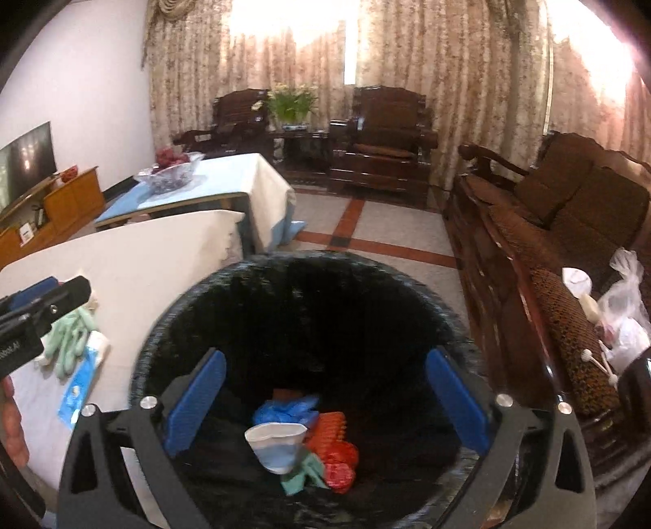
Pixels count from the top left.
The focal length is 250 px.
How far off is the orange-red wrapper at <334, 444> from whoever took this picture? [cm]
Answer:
32
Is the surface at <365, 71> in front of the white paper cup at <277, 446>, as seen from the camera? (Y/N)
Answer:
N
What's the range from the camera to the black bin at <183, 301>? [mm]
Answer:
249
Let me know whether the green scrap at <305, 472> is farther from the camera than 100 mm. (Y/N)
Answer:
Y
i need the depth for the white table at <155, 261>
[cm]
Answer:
37
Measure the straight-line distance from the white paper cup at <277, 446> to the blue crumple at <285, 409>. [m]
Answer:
0.07
